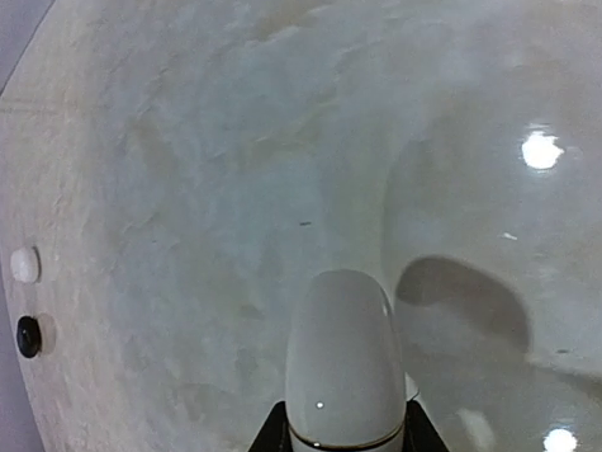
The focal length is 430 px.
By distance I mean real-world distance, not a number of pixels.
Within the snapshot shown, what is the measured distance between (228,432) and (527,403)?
155 millimetres

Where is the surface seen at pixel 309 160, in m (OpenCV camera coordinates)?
(0.003, -0.024, 0.158)

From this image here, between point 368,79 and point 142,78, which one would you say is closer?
point 368,79

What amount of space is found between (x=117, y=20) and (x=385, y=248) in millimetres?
246

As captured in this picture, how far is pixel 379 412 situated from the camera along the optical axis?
0.071 metres

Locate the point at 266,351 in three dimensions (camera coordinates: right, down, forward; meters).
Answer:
(-0.015, 0.054, 0.183)

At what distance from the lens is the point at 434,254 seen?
0.129 meters

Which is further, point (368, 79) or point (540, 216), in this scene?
point (368, 79)

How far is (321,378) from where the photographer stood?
0.076m

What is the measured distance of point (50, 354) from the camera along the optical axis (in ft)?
1.417

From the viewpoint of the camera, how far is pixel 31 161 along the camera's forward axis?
0.413 m

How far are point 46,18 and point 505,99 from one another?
1.557 ft

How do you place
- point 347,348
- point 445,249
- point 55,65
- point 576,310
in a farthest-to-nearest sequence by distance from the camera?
point 55,65
point 445,249
point 576,310
point 347,348

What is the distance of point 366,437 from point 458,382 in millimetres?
72

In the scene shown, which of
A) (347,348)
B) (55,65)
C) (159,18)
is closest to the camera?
(347,348)

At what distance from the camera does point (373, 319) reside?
0.085 metres

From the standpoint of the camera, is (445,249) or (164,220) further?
(164,220)

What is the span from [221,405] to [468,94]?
0.610ft

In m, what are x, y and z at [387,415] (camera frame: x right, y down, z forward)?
(0.015, 0.034, 0.071)

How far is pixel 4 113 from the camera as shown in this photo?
525 mm

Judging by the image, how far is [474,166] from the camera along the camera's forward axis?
4.65 inches

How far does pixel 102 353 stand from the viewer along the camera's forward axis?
0.312 m

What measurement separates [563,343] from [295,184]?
0.108m
